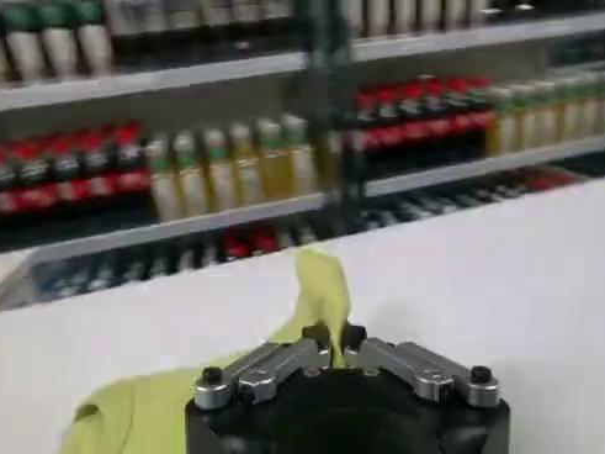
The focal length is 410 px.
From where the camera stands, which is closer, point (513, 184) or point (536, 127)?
point (536, 127)

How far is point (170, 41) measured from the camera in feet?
3.236

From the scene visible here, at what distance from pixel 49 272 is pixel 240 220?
1.999 ft

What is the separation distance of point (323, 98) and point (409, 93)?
0.298 m

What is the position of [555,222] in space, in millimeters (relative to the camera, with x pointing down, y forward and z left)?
(-6, 558, -353)

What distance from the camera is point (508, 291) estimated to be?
41.2 cm

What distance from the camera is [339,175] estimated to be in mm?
1007

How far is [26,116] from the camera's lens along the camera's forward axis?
117.8cm

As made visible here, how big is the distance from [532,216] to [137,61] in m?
0.913

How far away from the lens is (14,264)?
2.291 feet

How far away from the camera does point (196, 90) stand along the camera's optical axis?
1244 millimetres

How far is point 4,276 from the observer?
0.654 meters

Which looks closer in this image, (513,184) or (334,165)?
(334,165)

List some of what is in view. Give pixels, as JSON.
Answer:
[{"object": "T-shirt", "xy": [314, 296]}]

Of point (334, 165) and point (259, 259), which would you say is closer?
point (259, 259)

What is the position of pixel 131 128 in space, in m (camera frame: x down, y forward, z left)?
(-0.259, 1.084, 0.453)

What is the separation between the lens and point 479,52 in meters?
1.435

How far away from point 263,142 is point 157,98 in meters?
0.404
